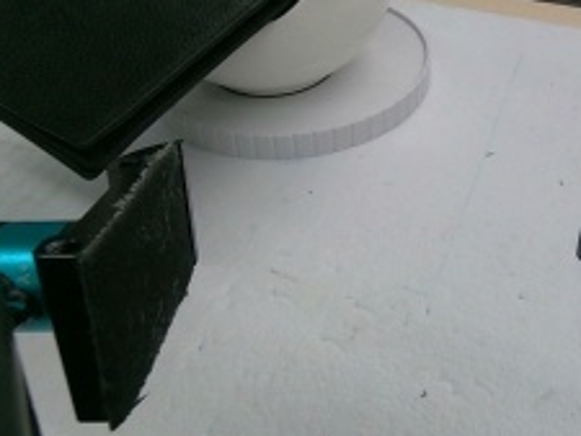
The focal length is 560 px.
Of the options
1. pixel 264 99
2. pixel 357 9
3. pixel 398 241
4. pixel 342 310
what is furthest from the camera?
pixel 264 99

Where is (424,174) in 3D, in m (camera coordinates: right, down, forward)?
(0.066, -0.022, 0.271)

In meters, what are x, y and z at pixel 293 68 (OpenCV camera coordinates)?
(0.002, -0.073, 0.275)

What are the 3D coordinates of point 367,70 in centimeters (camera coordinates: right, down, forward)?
(4.5, -8.4, 31.7)

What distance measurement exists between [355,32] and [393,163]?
68mm

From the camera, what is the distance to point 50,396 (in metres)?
0.21

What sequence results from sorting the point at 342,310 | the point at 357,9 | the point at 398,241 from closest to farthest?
the point at 342,310
the point at 398,241
the point at 357,9

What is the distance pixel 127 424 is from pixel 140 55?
0.429 ft

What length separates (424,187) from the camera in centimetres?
26.5

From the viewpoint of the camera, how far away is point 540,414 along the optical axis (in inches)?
7.19

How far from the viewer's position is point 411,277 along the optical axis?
8.99 inches

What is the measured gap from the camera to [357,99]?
29.9 centimetres

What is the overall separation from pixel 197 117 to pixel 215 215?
64mm

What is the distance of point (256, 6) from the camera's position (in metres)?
0.22

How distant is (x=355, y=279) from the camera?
231mm

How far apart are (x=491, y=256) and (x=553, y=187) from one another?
57mm

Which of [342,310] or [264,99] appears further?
[264,99]

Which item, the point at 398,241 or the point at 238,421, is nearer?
the point at 238,421

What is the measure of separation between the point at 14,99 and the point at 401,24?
239 mm

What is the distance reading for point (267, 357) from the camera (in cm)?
21.0

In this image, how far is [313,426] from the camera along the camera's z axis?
0.19 m

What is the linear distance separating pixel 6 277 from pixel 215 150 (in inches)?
8.85
